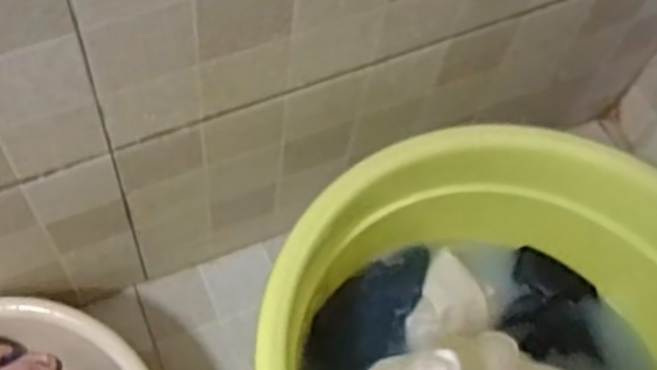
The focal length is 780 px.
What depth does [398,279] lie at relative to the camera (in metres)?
0.686

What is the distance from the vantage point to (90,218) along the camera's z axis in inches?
26.66

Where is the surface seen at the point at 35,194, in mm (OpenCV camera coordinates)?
(-234, 8, 597)

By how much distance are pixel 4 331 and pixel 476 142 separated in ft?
1.553

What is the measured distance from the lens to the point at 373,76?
0.677 meters

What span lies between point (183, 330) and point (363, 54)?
0.369 m

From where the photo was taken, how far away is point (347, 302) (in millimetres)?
675

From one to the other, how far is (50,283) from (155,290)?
133 millimetres

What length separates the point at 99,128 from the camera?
56.7 centimetres

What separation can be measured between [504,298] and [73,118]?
0.392 metres

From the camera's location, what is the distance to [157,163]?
642 millimetres

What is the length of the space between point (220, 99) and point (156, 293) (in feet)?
1.064

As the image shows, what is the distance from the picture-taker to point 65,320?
69.7 centimetres

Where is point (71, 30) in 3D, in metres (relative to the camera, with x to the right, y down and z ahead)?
(-0.159, -0.096, 0.462)

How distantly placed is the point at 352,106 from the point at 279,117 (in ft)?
0.251

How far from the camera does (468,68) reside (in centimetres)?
74.3

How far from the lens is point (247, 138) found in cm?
67.0

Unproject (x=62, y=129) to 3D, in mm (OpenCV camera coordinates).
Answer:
(-195, -41, 549)
